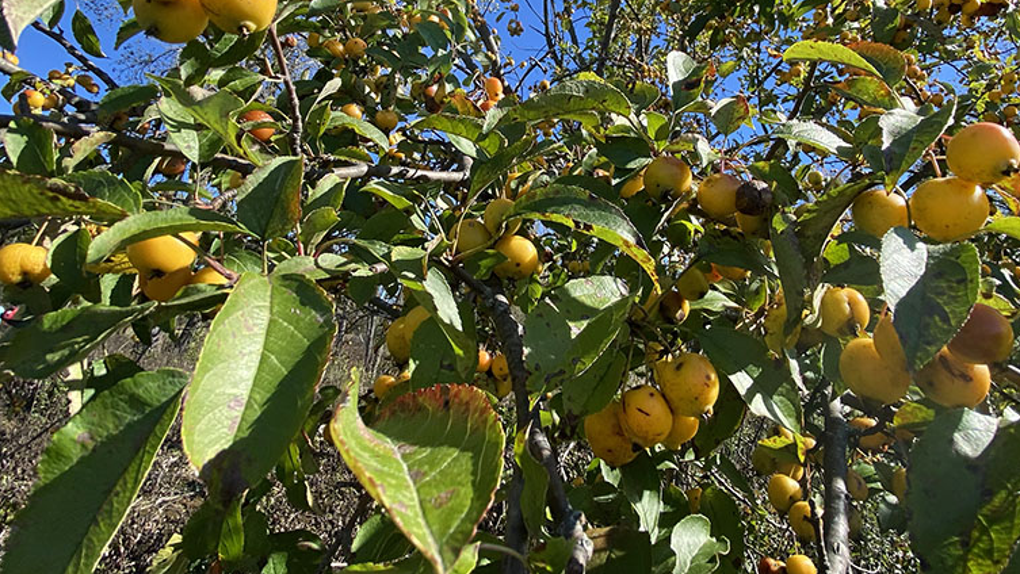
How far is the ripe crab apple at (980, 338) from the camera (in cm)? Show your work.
Edge pixels: (997, 308), (961, 361)
True size ≈ 2.1 cm
Size in the image = √((997 − 961)² + (361 − 308)²) = 64 px
Focal length ≈ 820 px
Distance = focal length × true size / size in the image = 820 × 2.1 / 64 = 26.9 cm
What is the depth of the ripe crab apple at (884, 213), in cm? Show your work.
Edge pixels: (851, 213), (909, 213)
True size ≈ 2.1 cm
Size in the image = 909 − 851 = 58 px
Distance = focal length × true size / size in the image = 820 × 2.1 / 58 = 29.7 cm
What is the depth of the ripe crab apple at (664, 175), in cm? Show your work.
Edge pixels: (642, 177), (692, 177)
True size ≈ 2.1 cm
Size in the image = 692 − 642 = 50 px
Distance = focal length × true size / size in the image = 820 × 2.1 / 50 = 34.4 cm
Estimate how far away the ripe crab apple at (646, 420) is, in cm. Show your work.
Edge pixels: (646, 385), (646, 447)
True size ≈ 2.4 cm
Size in the image = 447 − 385 = 62 px
Distance = focal length × true size / size in the image = 820 × 2.4 / 62 = 31.7 cm
